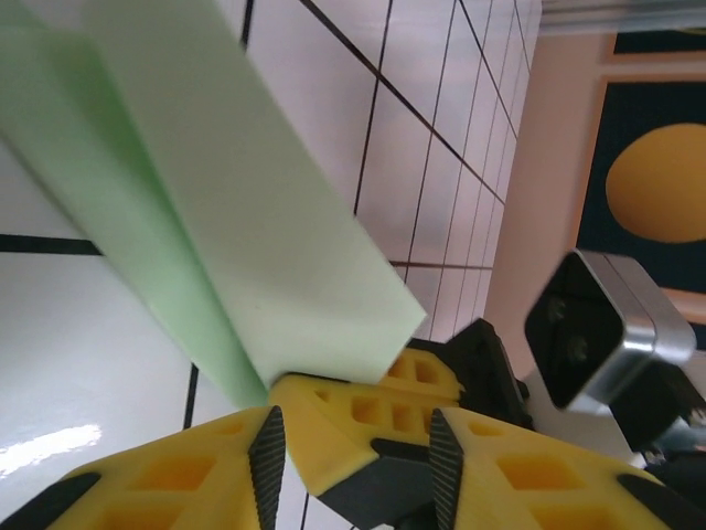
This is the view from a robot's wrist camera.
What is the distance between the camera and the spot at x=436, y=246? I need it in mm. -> The camera is 384 millimeters from the spot at x=436, y=246.
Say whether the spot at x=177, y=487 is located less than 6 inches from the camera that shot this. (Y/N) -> Y.
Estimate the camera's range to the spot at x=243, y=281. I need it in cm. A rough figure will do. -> Roughly 12 centimeters from the viewpoint.
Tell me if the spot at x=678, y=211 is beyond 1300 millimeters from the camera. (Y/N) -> N.
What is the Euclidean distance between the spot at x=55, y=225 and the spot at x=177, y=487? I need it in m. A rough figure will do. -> Roughly 0.07 meters in a straight line.
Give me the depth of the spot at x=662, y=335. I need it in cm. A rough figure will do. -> Around 12 centimeters.
